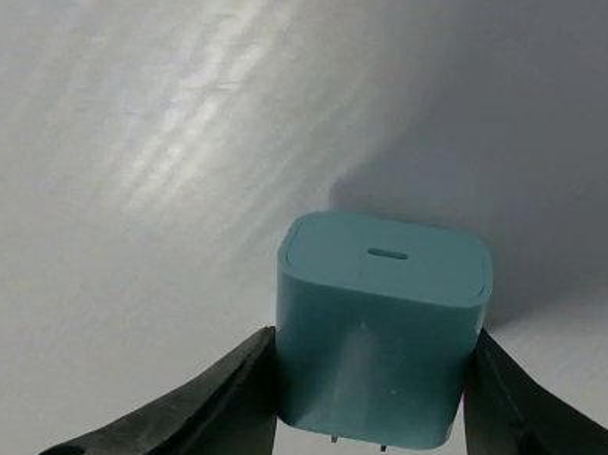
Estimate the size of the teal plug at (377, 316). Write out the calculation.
True span: about 4.8 cm
Edge pixels: (357, 439), (393, 221)
Span in pixels = sqrt((393 - 357)^2 + (439 - 221)^2) = 221 px
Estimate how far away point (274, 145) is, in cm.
13.6
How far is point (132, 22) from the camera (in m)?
0.12
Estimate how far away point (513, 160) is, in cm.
13.1
